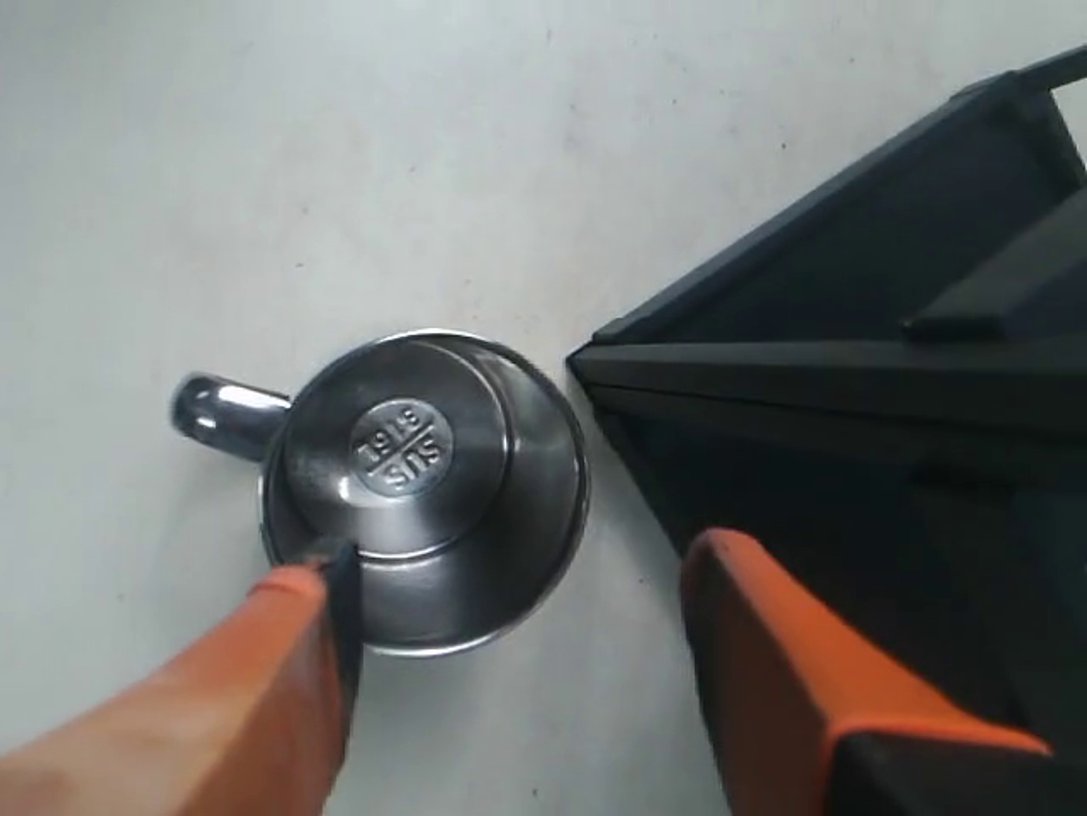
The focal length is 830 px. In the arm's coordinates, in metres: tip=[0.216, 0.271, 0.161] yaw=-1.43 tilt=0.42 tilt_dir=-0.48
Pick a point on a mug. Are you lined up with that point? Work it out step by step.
Mug: pixel (425, 485)
Going straight down, the gripper lands at: (406, 456)
Error right in the image ≈ 0.007 m
Error up in the image ≈ -0.010 m
Image right, in the arm's axes = (cos(yaw), sin(yaw)) = (cos(-1.43), sin(-1.43)) = (0.140, -0.990)
Image up, in the arm's axes = (-sin(yaw), cos(yaw)) = (0.990, 0.140)
Move = error right × image right + error up × image up = 0.007 × (0.140, -0.990) + (-0.010) × (0.990, 0.140) = (-0.009, -0.008) m
New position = tip + move = (0.216, 0.271) + (-0.009, -0.008) = (0.207, 0.263) m
Length of the move = √((-0.009)² + (-0.008)²) = 0.012 m
Lined up (within 0.02 m)? 0.012 < 0.02, so yes
